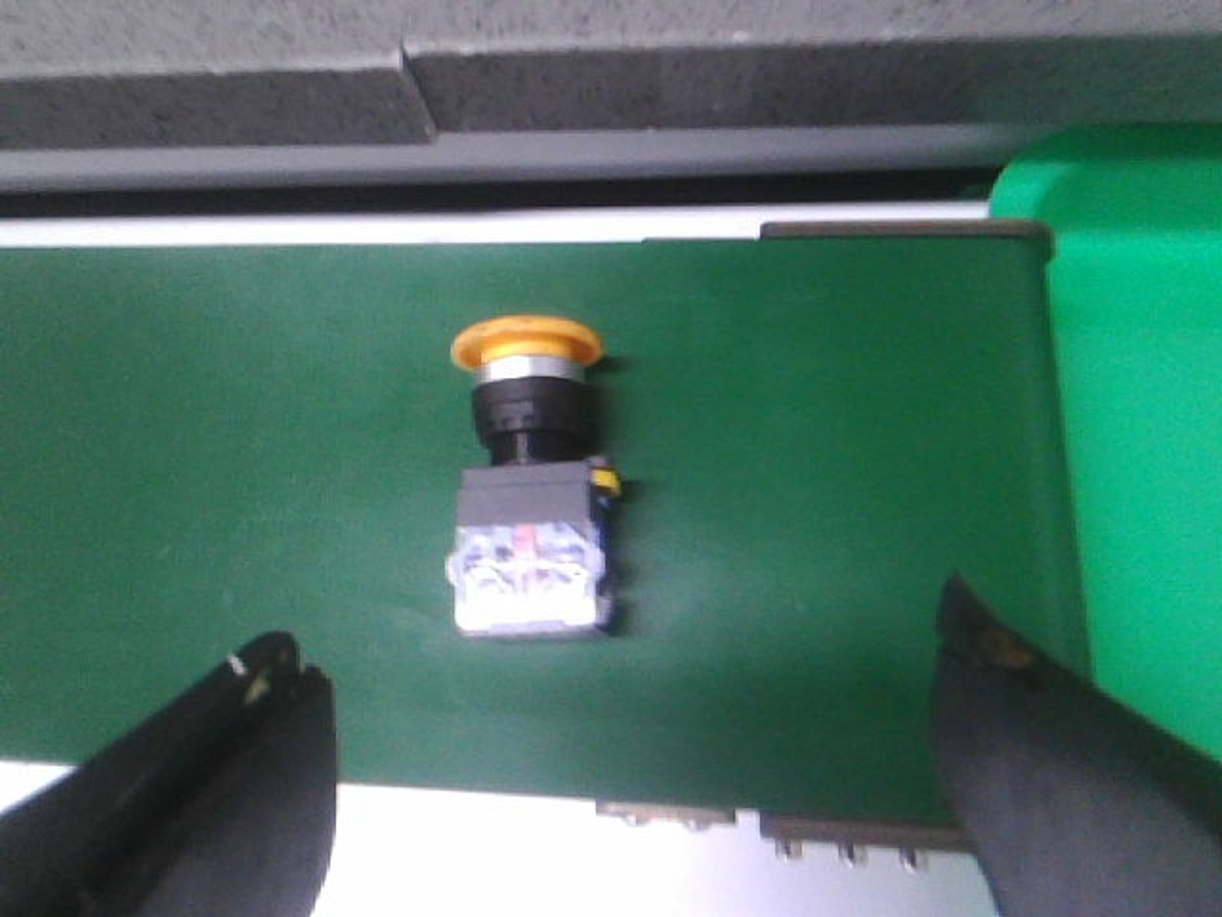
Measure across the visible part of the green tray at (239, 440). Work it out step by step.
True size ≈ 14.5 cm
Edge pixels: (535, 247), (543, 791)
Apparent size = √((543 − 535)² + (791 − 247)²) = 544 px
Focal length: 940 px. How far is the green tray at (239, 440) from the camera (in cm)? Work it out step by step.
Distance = focal length × true size / apparent size = 940 × 14.5 / 544 = 25.1 cm
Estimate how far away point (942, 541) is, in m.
0.23
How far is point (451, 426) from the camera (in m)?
0.25
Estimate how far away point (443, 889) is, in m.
0.28
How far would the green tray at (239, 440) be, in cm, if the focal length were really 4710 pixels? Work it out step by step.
Distance = focal length × true size / apparent size = 4710 × 14.5 / 544 = 125.5 cm
